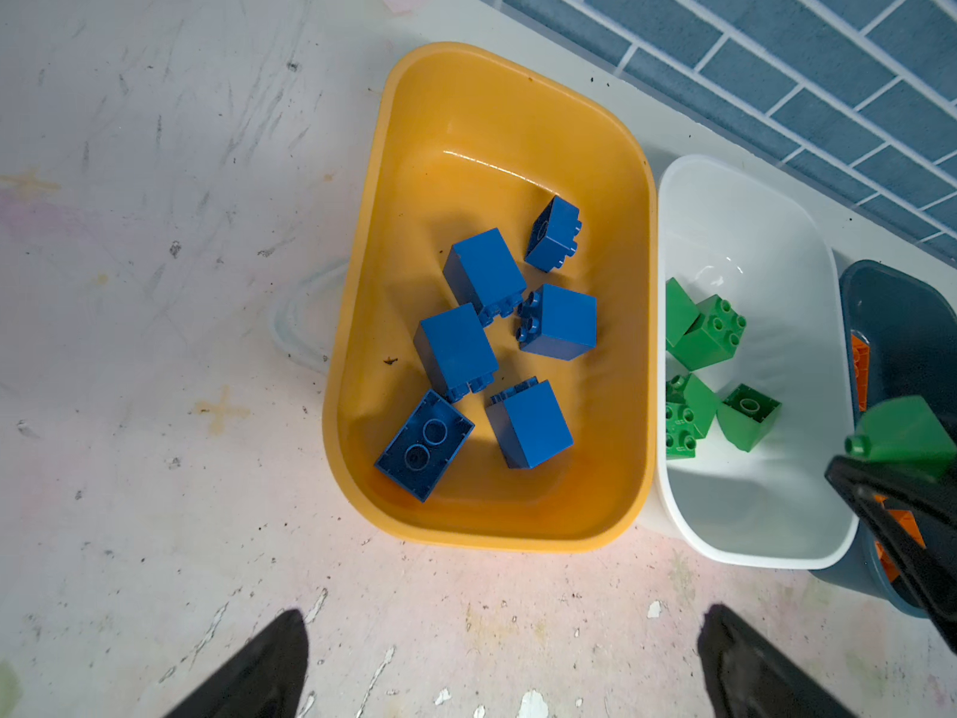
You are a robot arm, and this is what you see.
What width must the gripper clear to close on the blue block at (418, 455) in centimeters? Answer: approx. 3.2 centimeters
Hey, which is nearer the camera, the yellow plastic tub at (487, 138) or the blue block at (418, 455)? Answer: the blue block
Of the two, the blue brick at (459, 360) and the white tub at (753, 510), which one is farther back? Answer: the white tub
